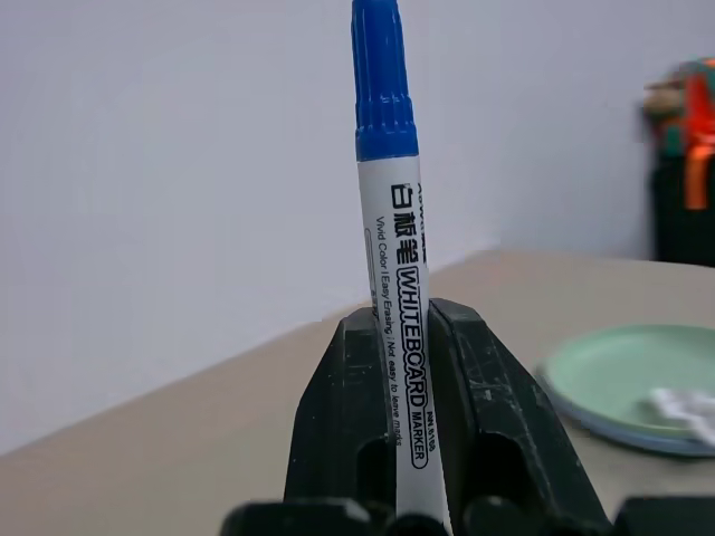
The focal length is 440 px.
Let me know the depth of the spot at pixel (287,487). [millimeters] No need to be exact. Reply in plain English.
Its depth is about 60mm.
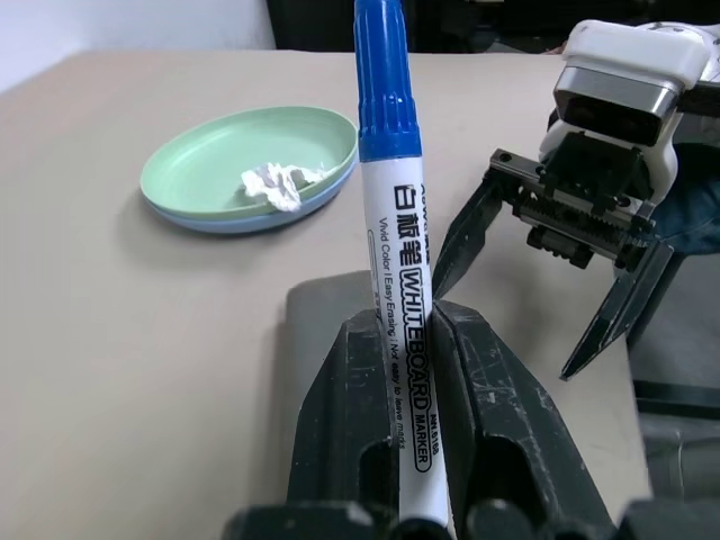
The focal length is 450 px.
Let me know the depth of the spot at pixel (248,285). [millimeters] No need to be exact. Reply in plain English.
Its depth is about 313mm.
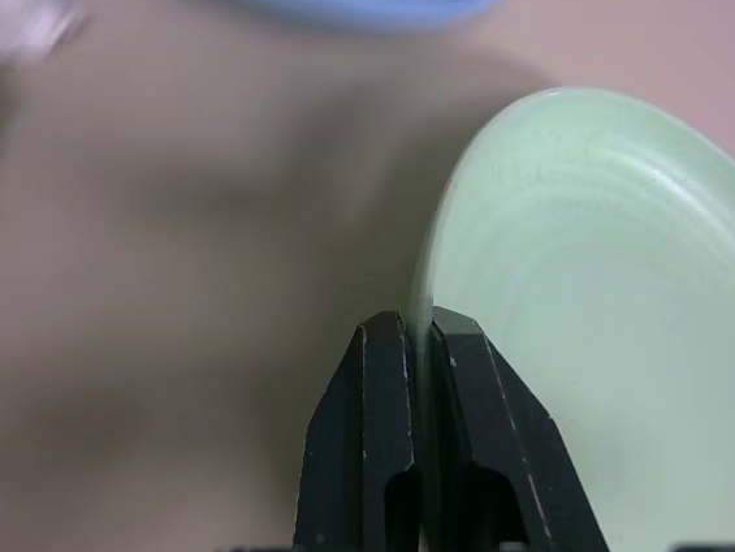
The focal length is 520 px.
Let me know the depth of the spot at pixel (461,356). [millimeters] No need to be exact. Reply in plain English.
Its depth is about 78mm.
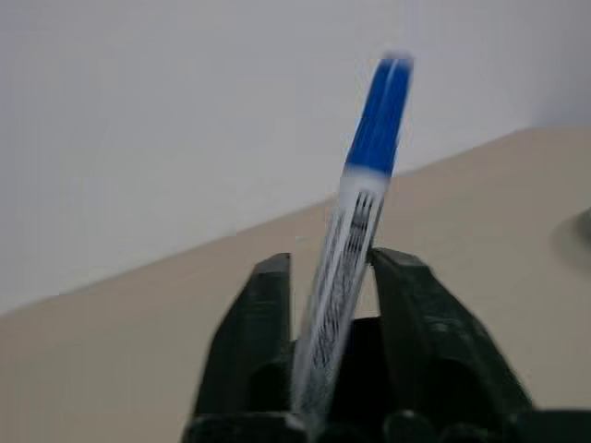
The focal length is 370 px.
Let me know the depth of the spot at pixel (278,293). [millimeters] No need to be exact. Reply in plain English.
Its depth is about 79mm.
